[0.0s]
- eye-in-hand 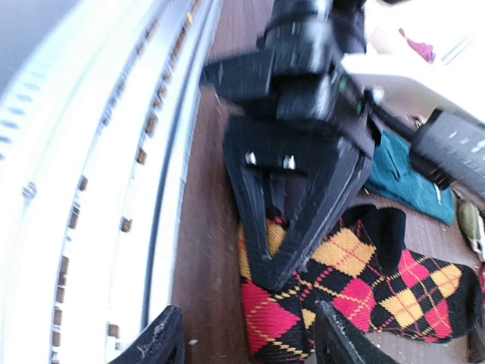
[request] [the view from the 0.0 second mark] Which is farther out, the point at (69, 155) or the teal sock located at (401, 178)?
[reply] teal sock located at (401, 178)
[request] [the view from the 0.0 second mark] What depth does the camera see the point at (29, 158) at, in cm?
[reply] 11.2
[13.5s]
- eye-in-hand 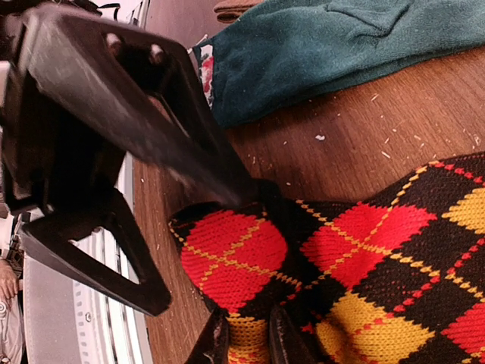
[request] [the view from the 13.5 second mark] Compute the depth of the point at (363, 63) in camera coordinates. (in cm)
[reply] 10.4
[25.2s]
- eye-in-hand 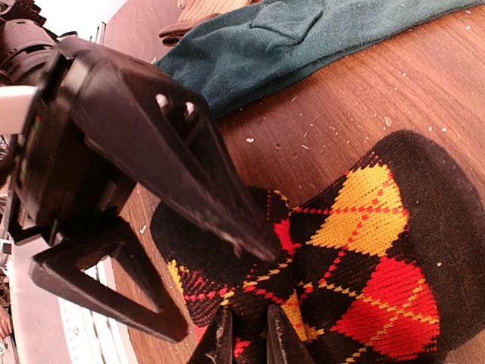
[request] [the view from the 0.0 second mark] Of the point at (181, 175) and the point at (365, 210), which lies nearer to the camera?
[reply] point at (181, 175)
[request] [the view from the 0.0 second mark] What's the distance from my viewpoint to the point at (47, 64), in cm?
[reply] 13.9
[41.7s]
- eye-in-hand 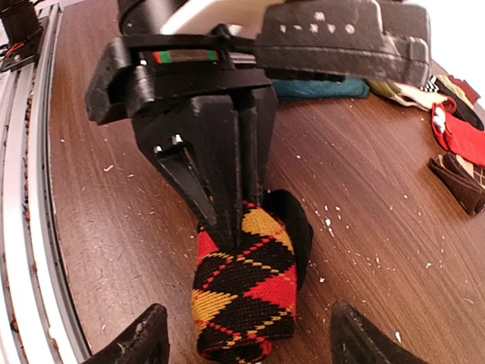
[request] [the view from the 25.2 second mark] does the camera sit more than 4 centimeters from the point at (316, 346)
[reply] Yes.
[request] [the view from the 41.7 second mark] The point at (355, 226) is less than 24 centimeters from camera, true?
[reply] Yes.
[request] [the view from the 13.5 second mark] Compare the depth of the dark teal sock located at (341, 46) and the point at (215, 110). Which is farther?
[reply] point at (215, 110)
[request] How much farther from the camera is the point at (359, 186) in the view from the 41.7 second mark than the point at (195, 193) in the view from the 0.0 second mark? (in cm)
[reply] 5.5
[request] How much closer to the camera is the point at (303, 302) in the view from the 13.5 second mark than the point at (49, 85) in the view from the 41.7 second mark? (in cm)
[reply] 14.4
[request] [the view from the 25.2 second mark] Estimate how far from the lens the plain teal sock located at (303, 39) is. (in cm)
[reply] 12.9
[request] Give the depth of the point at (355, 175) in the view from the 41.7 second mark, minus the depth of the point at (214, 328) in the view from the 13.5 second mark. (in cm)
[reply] 13.7
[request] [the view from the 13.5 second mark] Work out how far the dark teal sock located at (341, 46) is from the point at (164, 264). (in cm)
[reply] 16.7
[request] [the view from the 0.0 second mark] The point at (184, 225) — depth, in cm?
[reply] 14.0
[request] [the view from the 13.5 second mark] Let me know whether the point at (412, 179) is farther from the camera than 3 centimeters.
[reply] Yes.
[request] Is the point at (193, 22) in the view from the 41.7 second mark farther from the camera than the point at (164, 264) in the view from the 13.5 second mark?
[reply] No.
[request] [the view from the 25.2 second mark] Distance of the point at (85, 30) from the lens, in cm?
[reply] 46.6
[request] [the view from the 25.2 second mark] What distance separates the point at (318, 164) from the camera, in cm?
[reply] 12.1
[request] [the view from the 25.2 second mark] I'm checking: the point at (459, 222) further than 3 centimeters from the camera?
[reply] Yes.
